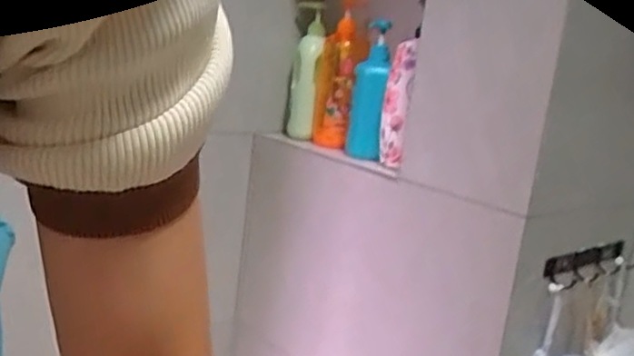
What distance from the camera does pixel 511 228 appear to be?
84.1cm

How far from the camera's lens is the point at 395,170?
3.350 ft

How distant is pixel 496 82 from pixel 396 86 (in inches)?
8.25

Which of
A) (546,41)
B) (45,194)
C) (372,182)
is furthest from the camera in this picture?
(372,182)

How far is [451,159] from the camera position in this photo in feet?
3.007

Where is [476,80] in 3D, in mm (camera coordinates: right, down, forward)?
(213, -131, 873)

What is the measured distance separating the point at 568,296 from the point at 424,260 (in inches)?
8.42

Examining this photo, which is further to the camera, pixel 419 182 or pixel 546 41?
pixel 419 182

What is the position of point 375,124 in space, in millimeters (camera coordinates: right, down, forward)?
(97, -88, 1075)

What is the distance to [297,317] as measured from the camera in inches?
47.28

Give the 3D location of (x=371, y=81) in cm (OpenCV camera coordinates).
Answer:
(9.0, -16.1, 108.4)

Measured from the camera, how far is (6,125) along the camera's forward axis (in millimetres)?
232

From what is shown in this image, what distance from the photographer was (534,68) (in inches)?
31.69

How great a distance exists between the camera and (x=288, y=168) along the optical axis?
4.138ft

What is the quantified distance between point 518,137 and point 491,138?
4.3cm

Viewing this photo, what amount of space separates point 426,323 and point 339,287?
17.4cm

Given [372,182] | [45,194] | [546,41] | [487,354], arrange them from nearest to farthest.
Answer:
1. [45,194]
2. [546,41]
3. [487,354]
4. [372,182]

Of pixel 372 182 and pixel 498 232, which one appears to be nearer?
pixel 498 232

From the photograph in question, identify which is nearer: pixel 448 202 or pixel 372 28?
pixel 448 202

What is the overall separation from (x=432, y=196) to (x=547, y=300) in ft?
0.704

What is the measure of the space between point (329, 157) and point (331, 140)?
3.2 cm

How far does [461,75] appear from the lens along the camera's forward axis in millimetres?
896

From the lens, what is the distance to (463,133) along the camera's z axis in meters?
0.894
